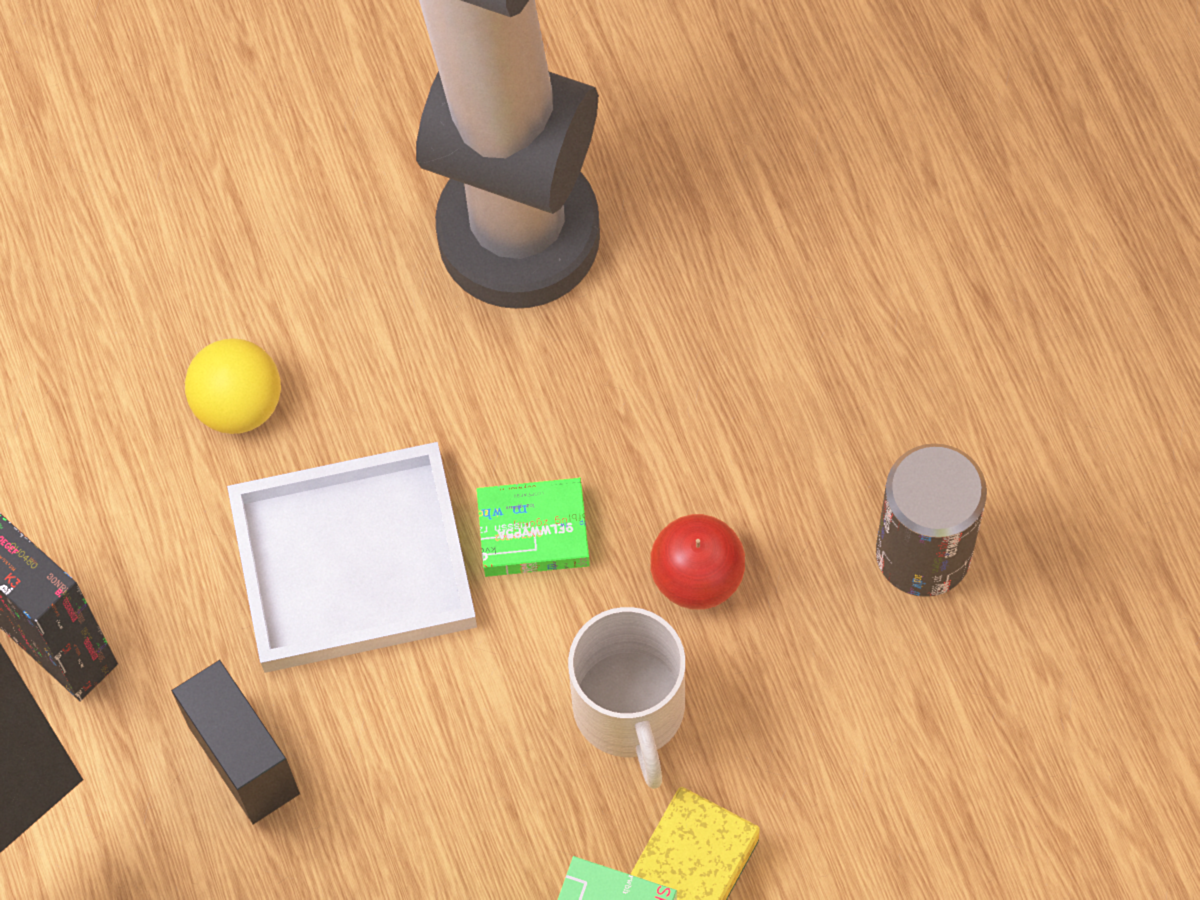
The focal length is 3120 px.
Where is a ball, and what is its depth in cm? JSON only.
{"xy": [232, 386], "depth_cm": 214.5}
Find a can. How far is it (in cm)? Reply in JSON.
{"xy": [930, 519], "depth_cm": 203.2}
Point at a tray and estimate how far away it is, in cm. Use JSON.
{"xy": [351, 557], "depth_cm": 215.9}
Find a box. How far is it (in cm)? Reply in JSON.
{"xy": [236, 741], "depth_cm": 202.6}
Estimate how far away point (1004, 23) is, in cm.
231.4
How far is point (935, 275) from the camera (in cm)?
223.5
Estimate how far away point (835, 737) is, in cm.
210.4
